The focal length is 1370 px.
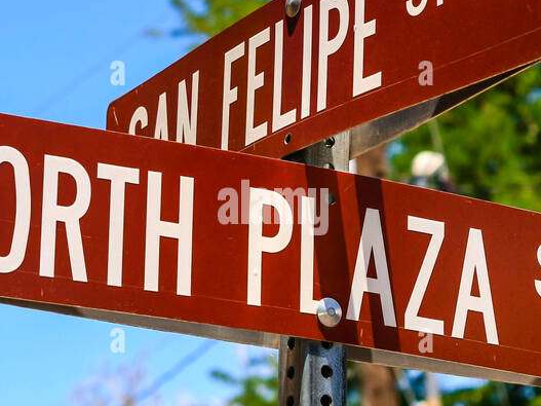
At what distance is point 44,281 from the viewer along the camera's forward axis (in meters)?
2.27

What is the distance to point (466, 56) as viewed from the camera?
252cm

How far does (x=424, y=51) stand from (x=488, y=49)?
0.44ft

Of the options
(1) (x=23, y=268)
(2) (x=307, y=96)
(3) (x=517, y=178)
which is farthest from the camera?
(3) (x=517, y=178)

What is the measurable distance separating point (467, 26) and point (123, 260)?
0.77 m

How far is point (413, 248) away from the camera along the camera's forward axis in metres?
2.57

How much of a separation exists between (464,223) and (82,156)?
0.76 m

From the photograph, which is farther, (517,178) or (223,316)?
(517,178)

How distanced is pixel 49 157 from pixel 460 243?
0.81 m

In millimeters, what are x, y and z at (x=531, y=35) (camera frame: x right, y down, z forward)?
(462, -296, 2440)

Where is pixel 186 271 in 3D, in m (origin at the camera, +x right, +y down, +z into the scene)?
(-0.15, 0.12, 2.39)

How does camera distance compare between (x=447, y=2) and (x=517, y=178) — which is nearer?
(x=447, y=2)

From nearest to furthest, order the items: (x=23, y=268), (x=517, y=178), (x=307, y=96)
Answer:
1. (x=23, y=268)
2. (x=307, y=96)
3. (x=517, y=178)

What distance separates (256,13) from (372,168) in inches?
363

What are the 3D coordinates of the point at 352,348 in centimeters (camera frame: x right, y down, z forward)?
(15, 27, 252)

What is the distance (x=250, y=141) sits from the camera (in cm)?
279

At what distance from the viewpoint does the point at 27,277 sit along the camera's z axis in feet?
7.41

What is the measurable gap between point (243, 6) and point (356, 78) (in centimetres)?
1653

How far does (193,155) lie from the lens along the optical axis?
2.48 metres

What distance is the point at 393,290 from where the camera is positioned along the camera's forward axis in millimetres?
2526

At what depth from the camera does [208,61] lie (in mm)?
2959

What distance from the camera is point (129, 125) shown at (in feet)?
10.6

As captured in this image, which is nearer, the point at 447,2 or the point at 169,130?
the point at 447,2
